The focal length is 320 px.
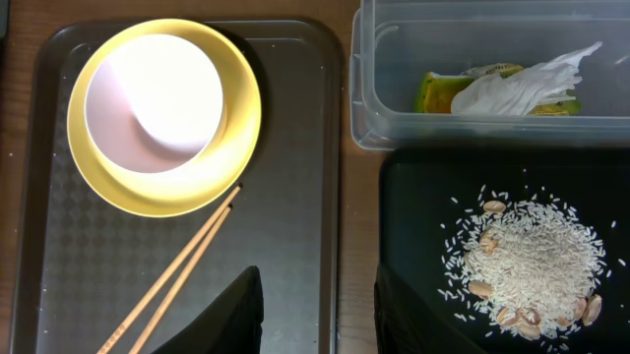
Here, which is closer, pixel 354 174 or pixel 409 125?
pixel 409 125

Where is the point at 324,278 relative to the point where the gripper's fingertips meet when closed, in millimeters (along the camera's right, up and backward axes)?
(11, -59, -196)

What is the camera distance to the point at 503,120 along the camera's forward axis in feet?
0.639

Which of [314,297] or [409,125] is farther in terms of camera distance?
[314,297]

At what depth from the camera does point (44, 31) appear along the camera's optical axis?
1.088ft

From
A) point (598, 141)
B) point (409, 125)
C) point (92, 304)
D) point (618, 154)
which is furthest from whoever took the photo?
point (92, 304)

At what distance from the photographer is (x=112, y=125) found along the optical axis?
28.8cm

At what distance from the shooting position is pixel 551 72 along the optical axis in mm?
244

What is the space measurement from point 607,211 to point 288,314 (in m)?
0.297

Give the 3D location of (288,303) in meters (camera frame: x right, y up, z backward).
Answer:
(-0.021, -0.117, -0.292)

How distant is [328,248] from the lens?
0.292 metres

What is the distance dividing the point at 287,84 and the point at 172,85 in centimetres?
11.3

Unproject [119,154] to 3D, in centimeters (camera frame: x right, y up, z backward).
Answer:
(-16.9, 1.8, -27.9)

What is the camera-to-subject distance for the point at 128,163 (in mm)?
279

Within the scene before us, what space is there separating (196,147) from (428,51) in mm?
239

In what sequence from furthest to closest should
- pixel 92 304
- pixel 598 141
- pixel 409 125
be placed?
pixel 92 304 > pixel 598 141 > pixel 409 125

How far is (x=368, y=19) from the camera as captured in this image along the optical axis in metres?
0.205

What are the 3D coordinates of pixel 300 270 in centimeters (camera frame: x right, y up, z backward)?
(-1.0, -8.8, -29.3)

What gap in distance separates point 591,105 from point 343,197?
9.43 inches

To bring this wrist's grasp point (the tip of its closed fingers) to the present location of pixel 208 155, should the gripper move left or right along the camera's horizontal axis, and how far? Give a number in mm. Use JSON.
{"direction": "left", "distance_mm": 98}

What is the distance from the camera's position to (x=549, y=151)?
27.7 centimetres

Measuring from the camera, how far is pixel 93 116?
0.894 ft

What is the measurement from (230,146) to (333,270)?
15.0cm

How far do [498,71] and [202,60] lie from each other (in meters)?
0.252

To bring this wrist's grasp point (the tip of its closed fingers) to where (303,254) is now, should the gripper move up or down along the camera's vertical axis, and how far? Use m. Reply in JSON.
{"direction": "down", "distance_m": 0.037}

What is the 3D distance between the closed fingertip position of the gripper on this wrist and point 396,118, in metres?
0.135
